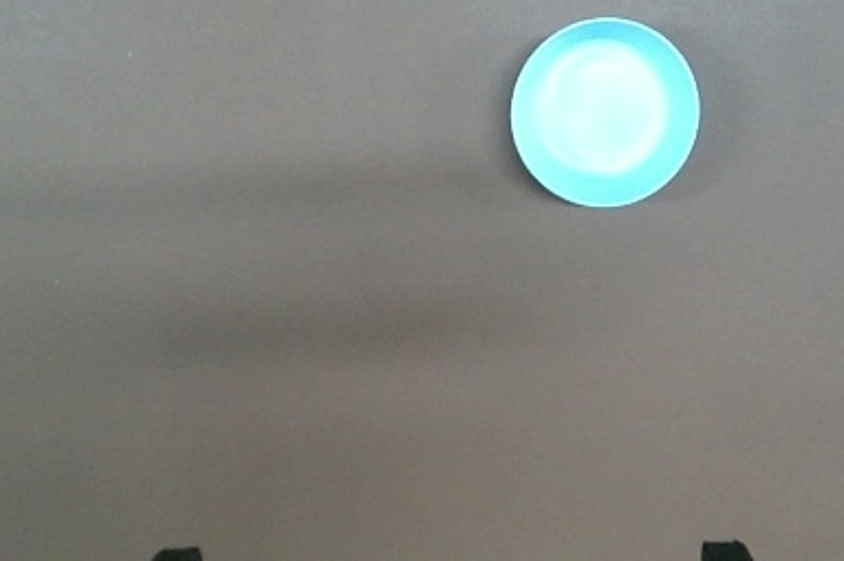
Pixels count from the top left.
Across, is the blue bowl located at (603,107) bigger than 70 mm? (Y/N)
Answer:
Y
